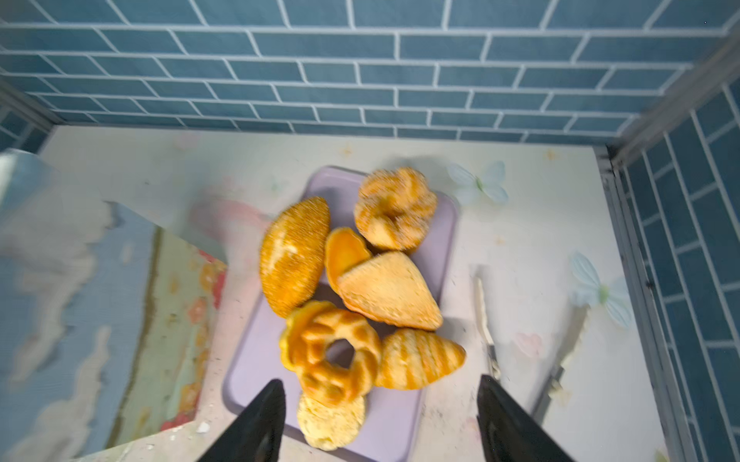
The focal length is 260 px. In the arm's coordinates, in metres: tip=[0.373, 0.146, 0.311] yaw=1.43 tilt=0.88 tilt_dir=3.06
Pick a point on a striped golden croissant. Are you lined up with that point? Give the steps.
Striped golden croissant: at (422, 357)
Spot straight below the gripper: (386, 372)
Offset right in the picture ≈ 0.045 m
Offset up in the picture ≈ 0.016 m
Picture right, in the arm's axes = (cos(yaw), sin(yaw)) = (cos(1.43), sin(1.43)) = (0.140, 0.990)
Picture up, in the arm's axes = (-sin(yaw), cos(yaw)) = (-0.990, 0.140)
Move = offset right · picture right + offset up · picture up = 0.045 · (0.140, 0.990) + 0.016 · (-0.990, 0.140) = (-0.010, 0.047) m
Target = tip + move = (0.373, 0.146) + (-0.010, 0.047) = (0.363, 0.193) m
Length of the move = √((-0.010)² + 0.047²) = 0.048 m
Lined up (within 0.02 m)? 0.048 ≥ 0.02, so no
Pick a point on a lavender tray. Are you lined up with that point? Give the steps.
Lavender tray: at (384, 441)
Spot straight below the gripper: (386, 372)
Offset right in the picture ≈ -0.006 m
Offset up in the picture ≈ -0.078 m
Picture right, in the arm's axes = (cos(yaw), sin(yaw)) = (cos(1.43), sin(1.43)) = (0.140, 0.990)
Picture up, in the arm's axes = (-sin(yaw), cos(yaw)) = (-0.990, 0.140)
Move = offset right · picture right + offset up · picture up = -0.006 · (0.140, 0.990) + (-0.078) · (-0.990, 0.140) = (0.076, -0.017) m
Target = tip + move = (0.373, 0.146) + (0.076, -0.017) = (0.449, 0.129) m
Length of the move = √(0.076² + (-0.017)²) = 0.078 m
Lined up (within 0.02 m)? 0.078 ≥ 0.02, so no
